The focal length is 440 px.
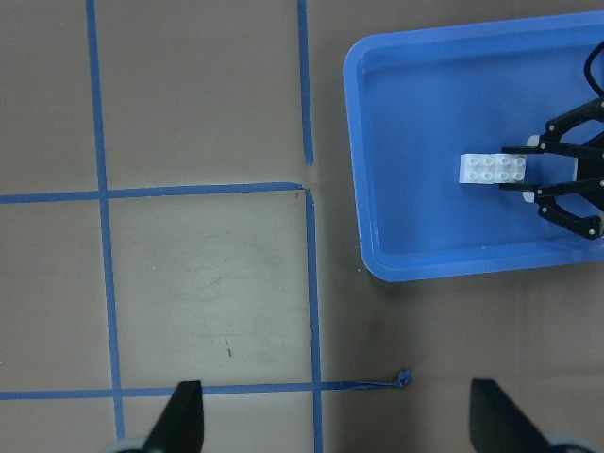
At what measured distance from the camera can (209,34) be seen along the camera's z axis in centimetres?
50.0

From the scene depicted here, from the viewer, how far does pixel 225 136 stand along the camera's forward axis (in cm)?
50.7

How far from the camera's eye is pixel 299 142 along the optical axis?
1.659ft

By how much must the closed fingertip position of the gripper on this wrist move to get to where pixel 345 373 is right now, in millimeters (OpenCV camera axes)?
(36, 118, 363)

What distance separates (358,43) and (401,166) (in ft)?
0.467

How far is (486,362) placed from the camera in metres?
0.519

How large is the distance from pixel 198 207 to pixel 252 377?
214mm

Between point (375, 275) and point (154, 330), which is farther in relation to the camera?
point (154, 330)

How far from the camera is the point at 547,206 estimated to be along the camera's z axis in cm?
44.6

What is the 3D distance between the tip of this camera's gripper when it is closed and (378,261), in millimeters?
331

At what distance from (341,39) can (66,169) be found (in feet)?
1.162

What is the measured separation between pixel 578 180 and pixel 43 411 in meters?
0.657

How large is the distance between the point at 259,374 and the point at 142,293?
0.555 feet

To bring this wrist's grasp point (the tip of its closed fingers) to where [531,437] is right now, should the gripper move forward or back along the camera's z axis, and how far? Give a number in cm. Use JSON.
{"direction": "back", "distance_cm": 5.0}

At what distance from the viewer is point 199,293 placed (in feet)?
1.708

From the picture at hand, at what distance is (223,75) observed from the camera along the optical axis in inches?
19.79

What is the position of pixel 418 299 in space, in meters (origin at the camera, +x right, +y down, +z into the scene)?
(0.133, 0.087, 0.515)

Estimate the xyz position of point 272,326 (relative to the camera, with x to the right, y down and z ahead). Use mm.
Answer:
(-40, 120, 521)

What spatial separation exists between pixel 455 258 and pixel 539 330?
0.139m

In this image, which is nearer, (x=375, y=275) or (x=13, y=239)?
(x=375, y=275)

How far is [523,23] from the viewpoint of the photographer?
461 millimetres

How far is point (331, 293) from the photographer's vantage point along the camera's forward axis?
517 mm

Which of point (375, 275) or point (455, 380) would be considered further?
point (455, 380)

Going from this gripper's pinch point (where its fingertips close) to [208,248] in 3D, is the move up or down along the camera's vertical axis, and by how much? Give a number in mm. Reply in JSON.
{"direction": "up", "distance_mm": 31}

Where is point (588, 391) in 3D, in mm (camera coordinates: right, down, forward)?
(337, 198, 519)
